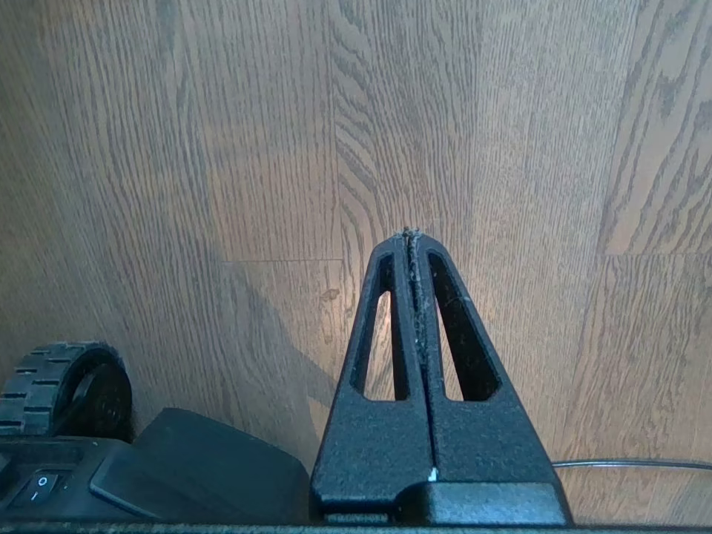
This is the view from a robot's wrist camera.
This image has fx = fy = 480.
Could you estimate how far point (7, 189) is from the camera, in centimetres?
Approximately 46.9 cm.
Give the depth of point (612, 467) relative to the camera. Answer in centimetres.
Approximately 54.4 cm.
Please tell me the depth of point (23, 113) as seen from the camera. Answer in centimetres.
Approximately 43.8 cm.
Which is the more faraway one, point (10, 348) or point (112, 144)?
Point (10, 348).
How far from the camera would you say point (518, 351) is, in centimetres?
Approximately 49.8 cm.
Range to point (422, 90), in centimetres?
Approximately 40.7 cm.
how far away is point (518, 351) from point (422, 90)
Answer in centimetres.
Approximately 28.4 cm.
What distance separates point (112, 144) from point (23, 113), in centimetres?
Approximately 8.1 cm.
